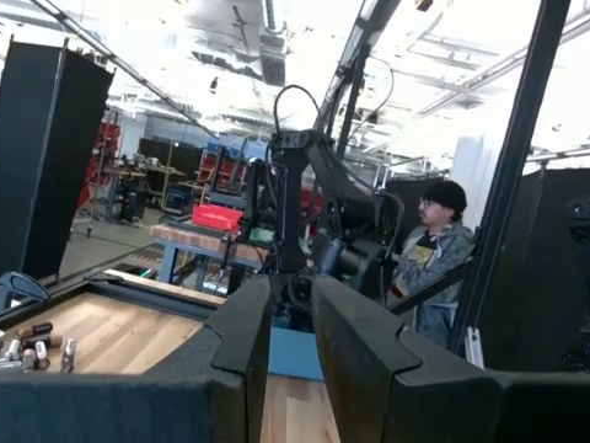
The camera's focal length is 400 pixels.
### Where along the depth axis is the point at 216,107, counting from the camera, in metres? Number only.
5.26

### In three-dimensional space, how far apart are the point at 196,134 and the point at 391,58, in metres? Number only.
2.80

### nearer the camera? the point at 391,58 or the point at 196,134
point at 391,58

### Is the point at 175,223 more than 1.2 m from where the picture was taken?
Yes

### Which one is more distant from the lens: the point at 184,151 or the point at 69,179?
point at 184,151

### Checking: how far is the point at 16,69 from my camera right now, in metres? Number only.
2.72

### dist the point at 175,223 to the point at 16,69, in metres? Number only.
1.95

